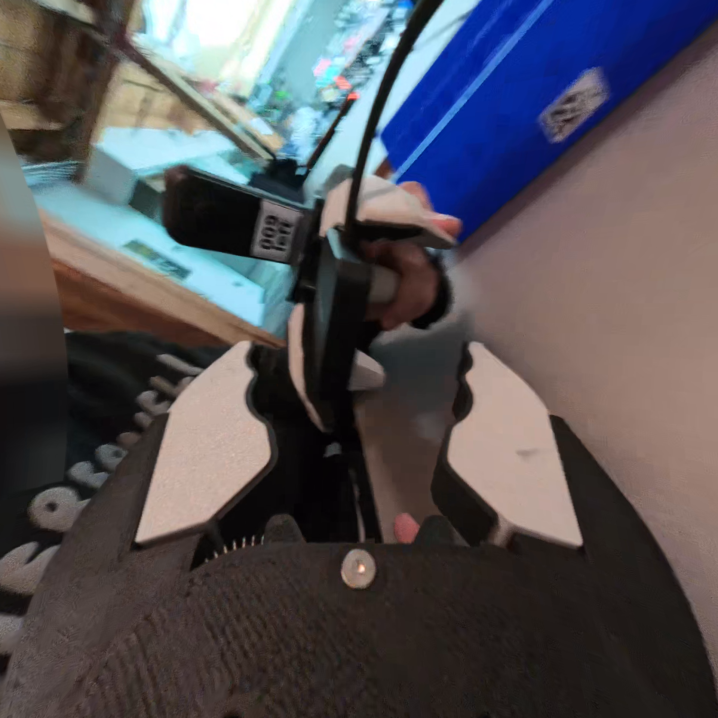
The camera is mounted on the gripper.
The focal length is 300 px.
Operator: depth of the point at (80, 55)
Robot: The camera is 3.49 meters from the point at (80, 55).
Operator: depth of the point at (661, 407)
Robot: The camera is 0.14 meters from the point at (661, 407).
Operator: depth of the point at (153, 201)
Robot: The camera is 4.52 meters from the point at (153, 201).
Operator: depth of the point at (217, 395)
Robot: The camera is 0.09 meters from the point at (217, 395).
Operator: depth of the point at (122, 501)
Robot: The camera is 0.06 meters from the point at (122, 501).
Operator: depth of the point at (43, 10)
Robot: The camera is 3.06 meters from the point at (43, 10).
Operator: How far is the point at (263, 185) from me, looking through this camera?
Robot: Maybe 1.37 meters.
